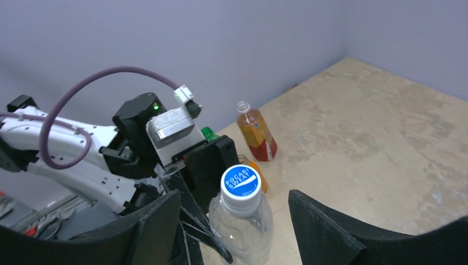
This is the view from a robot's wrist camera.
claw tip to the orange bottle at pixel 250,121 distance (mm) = 437
